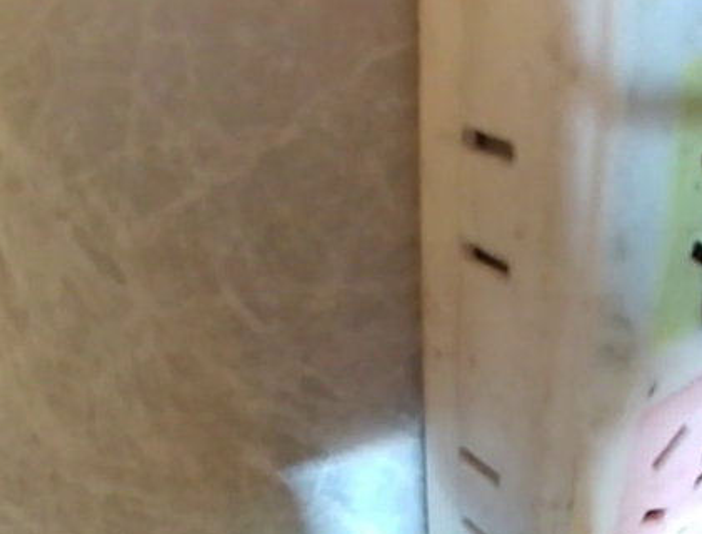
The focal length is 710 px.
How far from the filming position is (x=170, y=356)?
7.9 centimetres

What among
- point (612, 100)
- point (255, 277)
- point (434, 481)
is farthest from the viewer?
point (434, 481)

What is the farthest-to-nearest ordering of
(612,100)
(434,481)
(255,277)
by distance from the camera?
1. (434,481)
2. (255,277)
3. (612,100)

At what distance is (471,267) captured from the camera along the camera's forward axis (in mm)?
80

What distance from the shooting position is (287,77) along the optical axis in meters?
0.07

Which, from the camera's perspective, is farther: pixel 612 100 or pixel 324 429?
pixel 324 429

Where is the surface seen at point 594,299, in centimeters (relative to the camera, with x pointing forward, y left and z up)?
(6.6, -2.4, -0.3)

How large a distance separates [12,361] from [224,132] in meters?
0.03

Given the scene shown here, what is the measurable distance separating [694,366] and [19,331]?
0.08 metres

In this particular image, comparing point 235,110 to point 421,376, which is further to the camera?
point 421,376

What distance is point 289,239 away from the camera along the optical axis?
8.1cm

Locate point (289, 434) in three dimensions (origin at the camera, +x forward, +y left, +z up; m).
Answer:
(0.091, 0.008, -0.022)

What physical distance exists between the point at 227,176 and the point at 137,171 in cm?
1.0

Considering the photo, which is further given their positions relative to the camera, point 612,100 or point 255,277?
point 255,277

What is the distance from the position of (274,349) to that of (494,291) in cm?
2.8

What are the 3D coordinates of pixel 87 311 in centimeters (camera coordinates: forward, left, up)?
(7.2, 2.9, -0.5)

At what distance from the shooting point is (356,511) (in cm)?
10.2

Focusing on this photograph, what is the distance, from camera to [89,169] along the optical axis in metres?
0.07

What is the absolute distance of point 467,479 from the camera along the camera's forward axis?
93 millimetres

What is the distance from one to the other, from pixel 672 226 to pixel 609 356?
0.01 meters

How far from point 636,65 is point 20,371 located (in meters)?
0.07

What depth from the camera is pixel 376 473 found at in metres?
0.10

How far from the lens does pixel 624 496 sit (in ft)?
0.27
